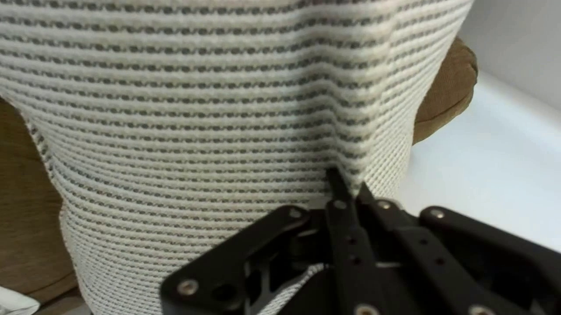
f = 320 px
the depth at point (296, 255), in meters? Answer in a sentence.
The camera sees point (296, 255) at a depth of 0.122 meters.

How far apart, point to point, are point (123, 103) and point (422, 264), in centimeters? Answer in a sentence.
From point (123, 103) to point (422, 264) it is 12.7 centimeters.

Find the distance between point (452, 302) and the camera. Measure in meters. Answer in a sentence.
The z-distance from the camera to point (452, 302) is 0.071 meters.

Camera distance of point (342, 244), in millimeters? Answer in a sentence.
Point (342, 244) lies at roughly 95 millimeters from the camera.

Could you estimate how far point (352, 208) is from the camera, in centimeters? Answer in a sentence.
The range from the camera to point (352, 208) is 12.7 centimeters.

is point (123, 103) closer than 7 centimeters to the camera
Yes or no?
No

